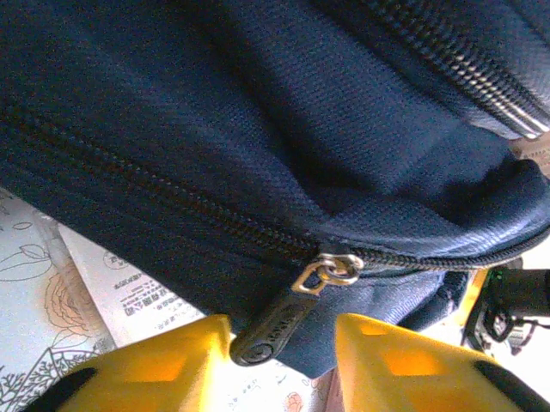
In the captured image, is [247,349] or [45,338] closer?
[247,349]

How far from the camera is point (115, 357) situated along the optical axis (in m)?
0.068

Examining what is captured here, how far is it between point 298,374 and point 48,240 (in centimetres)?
18.9

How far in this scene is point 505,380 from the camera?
0.059 m

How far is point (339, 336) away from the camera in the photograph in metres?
0.085

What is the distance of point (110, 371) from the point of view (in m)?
0.063

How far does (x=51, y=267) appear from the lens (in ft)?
0.560

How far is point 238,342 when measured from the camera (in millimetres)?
92

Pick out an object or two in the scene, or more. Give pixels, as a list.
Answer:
- brass slider (331, 270)

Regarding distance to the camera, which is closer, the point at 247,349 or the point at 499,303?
the point at 247,349

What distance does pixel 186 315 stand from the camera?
7.97 inches

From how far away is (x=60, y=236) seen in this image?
17.5cm

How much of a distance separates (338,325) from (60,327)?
0.503 ft

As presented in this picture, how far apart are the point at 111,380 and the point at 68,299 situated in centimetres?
13.7

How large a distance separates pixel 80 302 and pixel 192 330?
5.05 inches

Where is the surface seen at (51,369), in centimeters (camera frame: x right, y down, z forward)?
(-11.2, 8.1, 16.4)

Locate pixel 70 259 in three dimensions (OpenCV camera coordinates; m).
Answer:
(-0.110, 0.028, 0.176)

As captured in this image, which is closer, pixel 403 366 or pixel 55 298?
pixel 403 366
